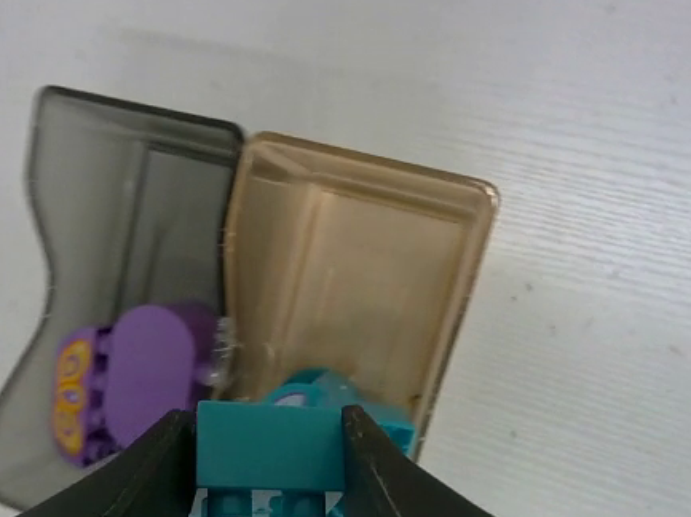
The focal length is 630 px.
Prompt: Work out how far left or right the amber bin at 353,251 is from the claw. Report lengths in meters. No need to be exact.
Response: Right 0.03 meters.

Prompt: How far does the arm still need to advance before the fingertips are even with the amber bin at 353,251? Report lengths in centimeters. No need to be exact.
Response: Around 11 centimeters.

